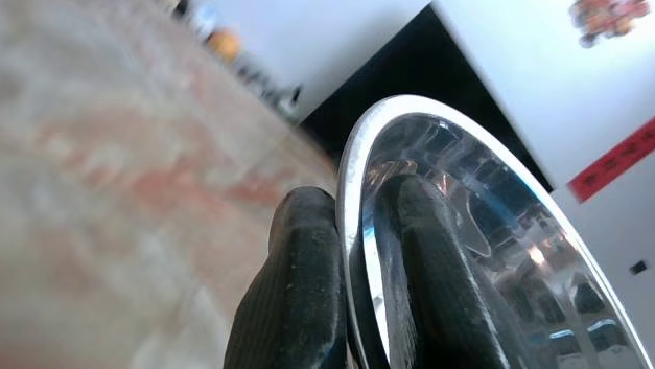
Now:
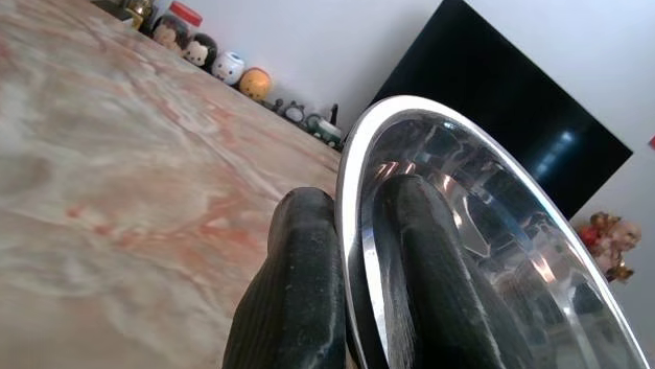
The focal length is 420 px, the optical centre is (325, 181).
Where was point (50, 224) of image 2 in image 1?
[16, 145]
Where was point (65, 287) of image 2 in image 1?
[30, 215]
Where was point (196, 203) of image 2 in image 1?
[165, 155]
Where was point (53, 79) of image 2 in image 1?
out of view
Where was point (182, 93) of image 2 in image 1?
[156, 38]
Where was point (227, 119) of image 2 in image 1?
[198, 77]
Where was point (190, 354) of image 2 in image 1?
[152, 305]
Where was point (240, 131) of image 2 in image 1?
[211, 91]
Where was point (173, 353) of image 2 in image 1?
[136, 301]
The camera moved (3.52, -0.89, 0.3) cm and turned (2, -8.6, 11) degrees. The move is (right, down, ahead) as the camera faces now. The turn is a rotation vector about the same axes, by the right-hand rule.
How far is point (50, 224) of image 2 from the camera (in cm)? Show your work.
Same point in image 1: (16, 145)
Lens distortion: small
Without the rotation = (16, 145) rotated by (-2, 8.6, -11) degrees = (104, 211)
Parallax in x = 104 - 50 = 54 px
Pixels from centre = 104 - 325 = -221 px
Depth = (focal length * move right - pixels from centre * move ahead) / parallax = (420 * 3.52 - (-221) * 0.3) / 54 = (1478.4 - (-66.3)) / 54 = 1544.7 / 54 = 28.6 cm
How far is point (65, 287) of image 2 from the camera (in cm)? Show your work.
Same point in image 1: (30, 215)
Lens distortion: small
Without the rotation = (30, 215) rotated by (-2, 8.6, -11) degrees = (126, 272)
Parallax in x = 126 - 65 = 61 px
Pixels from centre = 126 - 325 = -199 px
Depth = (focal length * move right - pixels from centre * move ahead) / parallax = (420 * 3.52 - (-199) * 0.3) / 61 = (1478.4 - (-59.7)) / 61 = 1538.1 / 61 = 25.2 cm
